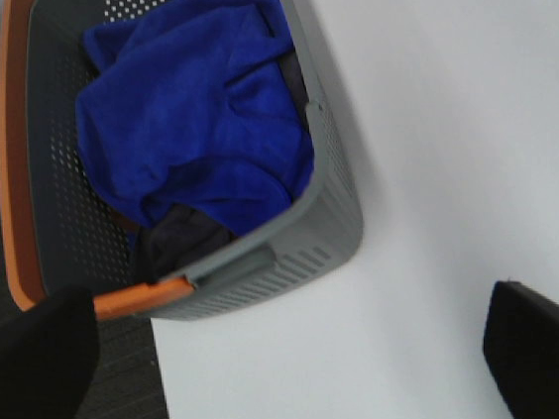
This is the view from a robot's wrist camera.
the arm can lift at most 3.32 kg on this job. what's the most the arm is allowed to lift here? it can lift at most 3.32 kg.
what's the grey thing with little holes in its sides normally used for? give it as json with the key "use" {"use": "holding and carrying things"}
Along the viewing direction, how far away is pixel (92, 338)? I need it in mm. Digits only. 119
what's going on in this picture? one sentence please a grey basket with an orange handle sits on a white surface with crumpled blue and dark cloth inside, and dark gripper tips show at the bottom corners.
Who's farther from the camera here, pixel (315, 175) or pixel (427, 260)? pixel (427, 260)
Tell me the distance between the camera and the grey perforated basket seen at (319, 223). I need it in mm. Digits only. 356
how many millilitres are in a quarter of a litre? 250 millilitres
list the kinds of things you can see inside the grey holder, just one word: cloth
